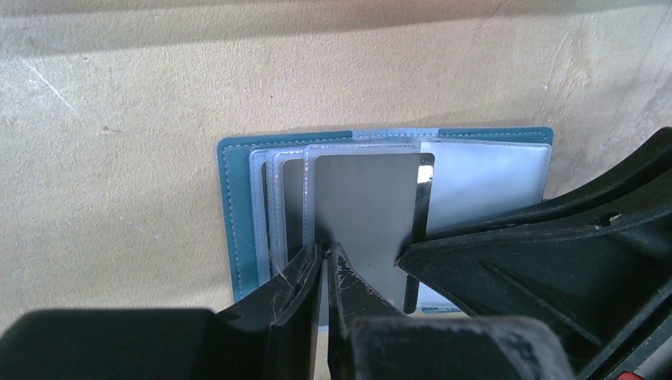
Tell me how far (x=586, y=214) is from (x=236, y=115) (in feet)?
0.449

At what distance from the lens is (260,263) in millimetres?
154

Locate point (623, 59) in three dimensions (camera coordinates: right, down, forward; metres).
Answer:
(0.169, -0.080, 0.202)

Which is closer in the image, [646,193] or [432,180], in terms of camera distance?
[646,193]

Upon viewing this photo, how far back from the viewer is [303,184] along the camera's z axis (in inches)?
5.63

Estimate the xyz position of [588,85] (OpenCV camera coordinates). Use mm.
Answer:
(145, -64, 198)

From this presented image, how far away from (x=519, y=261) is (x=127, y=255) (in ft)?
0.520

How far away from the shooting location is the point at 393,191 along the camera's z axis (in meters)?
0.152

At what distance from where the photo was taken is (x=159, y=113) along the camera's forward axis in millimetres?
126

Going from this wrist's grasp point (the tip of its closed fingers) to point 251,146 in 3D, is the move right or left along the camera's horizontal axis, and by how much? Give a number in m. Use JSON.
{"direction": "left", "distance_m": 0.029}

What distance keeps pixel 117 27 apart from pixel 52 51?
2.1 centimetres

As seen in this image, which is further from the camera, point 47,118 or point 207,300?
point 207,300

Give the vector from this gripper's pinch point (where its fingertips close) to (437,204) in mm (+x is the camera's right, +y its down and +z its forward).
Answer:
(52, -20, 10)

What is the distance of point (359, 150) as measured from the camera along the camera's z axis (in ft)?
0.470

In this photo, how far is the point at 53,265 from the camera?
12.9 cm

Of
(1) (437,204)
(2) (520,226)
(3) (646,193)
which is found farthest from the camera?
(1) (437,204)

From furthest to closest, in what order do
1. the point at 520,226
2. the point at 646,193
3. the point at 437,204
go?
the point at 437,204, the point at 520,226, the point at 646,193

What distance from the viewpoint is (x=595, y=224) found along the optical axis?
117 mm

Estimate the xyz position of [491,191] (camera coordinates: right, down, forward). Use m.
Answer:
(0.072, -0.001, 0.161)

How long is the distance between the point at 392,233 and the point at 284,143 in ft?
0.210

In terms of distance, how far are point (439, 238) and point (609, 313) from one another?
68 millimetres

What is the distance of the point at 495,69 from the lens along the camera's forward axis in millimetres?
172

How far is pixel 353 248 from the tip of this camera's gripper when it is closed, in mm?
16

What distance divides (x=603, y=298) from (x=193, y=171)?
163 millimetres

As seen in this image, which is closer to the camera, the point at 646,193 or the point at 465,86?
the point at 646,193

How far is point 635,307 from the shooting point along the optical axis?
11.5 cm

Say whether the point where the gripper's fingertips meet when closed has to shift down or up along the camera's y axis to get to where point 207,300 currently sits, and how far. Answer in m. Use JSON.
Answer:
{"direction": "down", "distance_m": 0.024}
